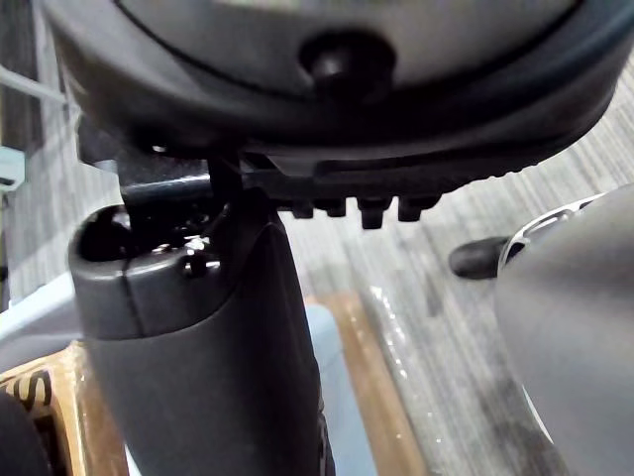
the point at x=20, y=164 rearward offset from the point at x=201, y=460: 43.3 inches.
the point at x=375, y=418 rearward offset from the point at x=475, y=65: 19.9 inches.
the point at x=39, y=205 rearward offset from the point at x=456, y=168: 41.6 inches.
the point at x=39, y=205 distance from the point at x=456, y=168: 60.5 inches.
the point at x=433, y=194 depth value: 3.2 inches.
